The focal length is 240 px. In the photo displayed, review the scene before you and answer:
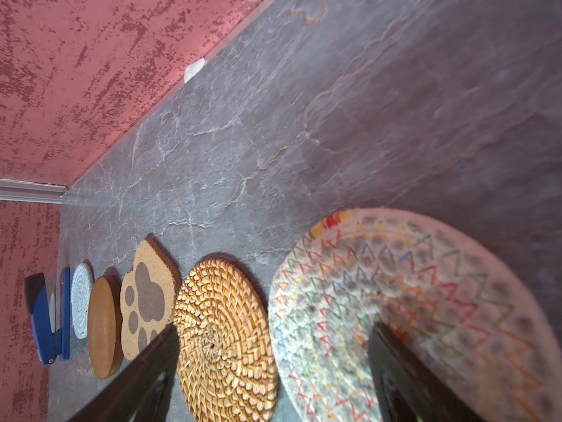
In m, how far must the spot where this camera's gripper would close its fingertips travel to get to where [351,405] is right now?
0.047

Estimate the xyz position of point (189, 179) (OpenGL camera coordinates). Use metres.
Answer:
(-0.080, 0.026, -0.202)

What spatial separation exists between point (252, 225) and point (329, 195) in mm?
56

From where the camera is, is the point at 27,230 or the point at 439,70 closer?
the point at 439,70

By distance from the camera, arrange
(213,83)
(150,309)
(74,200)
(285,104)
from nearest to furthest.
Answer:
(285,104) < (213,83) < (150,309) < (74,200)

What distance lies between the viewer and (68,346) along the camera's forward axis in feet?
1.334

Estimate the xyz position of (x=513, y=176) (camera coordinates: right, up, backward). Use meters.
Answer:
(0.077, 0.011, -0.082)

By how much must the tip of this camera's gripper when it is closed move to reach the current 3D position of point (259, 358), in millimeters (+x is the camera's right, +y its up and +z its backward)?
(-8, -31, -41)

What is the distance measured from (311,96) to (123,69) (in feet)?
0.718

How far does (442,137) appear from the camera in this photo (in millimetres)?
94

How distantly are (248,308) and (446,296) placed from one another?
101mm

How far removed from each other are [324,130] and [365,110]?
0.072 ft

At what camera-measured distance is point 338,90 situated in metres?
0.121

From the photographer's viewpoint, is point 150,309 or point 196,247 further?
point 150,309

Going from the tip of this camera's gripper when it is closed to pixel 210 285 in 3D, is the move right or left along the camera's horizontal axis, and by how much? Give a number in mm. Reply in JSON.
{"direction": "left", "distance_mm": 45}

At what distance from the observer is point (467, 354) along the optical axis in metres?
0.082

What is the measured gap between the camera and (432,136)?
0.096m

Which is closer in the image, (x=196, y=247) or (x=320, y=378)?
(x=320, y=378)

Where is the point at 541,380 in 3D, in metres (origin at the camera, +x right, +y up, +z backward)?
(0.074, -0.045, -0.072)

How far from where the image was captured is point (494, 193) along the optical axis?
3.32 inches

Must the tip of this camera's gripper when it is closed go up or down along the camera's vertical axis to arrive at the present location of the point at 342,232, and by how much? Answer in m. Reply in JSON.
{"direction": "up", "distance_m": 0.039}

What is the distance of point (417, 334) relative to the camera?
91 mm

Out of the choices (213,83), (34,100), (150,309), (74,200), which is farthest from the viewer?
(74,200)

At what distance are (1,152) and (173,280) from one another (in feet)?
1.439

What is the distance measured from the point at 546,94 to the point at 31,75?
1.246 feet

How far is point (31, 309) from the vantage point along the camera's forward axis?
0.390m

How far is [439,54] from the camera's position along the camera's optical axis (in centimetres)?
9.6
